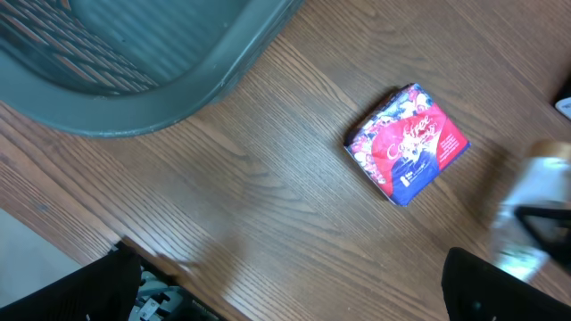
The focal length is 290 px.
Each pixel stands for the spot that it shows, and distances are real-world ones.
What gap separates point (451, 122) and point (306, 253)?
0.894ft

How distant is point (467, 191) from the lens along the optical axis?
454mm

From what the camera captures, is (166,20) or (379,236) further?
(379,236)

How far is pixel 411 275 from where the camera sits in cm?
45.0

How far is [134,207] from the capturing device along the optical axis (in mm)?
403

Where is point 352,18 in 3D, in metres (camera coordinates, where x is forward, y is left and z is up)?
(0.422, -0.096, 0.210)

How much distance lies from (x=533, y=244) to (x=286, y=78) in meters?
0.372

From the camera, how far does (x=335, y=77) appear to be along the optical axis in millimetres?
423

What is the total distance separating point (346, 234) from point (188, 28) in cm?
36.9

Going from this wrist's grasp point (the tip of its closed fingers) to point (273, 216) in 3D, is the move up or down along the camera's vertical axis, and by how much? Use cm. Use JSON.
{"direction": "down", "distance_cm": 4.6}

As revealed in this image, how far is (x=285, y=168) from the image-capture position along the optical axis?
0.422m

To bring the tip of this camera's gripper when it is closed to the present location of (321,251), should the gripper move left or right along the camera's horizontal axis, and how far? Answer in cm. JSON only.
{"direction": "right", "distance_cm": 5.3}

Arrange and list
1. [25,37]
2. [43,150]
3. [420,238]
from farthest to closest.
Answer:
[420,238] > [43,150] > [25,37]

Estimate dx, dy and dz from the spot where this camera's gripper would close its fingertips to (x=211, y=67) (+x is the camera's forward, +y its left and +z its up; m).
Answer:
(0.092, 0.048, 0.095)

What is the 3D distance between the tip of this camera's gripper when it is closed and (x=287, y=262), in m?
0.353

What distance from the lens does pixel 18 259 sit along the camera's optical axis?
39.0 centimetres

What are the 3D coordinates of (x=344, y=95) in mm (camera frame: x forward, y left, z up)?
(426, -85, 96)

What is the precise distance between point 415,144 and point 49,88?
37.3cm

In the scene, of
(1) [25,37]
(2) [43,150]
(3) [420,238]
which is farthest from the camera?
(3) [420,238]

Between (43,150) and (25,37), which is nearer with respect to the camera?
(25,37)

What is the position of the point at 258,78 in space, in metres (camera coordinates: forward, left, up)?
(0.411, 0.041, 0.117)

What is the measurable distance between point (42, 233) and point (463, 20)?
68.4cm

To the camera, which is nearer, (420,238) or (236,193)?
(236,193)

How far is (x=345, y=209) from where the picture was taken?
0.434m

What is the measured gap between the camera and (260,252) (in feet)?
1.392

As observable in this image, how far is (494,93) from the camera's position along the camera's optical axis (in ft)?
1.480

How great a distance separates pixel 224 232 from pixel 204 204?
0.049 m
